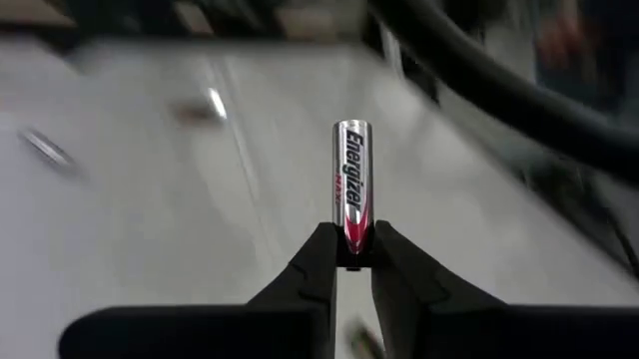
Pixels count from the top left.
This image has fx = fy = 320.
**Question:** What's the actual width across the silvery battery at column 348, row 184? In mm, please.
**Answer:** 13 millimetres

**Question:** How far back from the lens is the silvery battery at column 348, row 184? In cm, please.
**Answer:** 11.2 centimetres

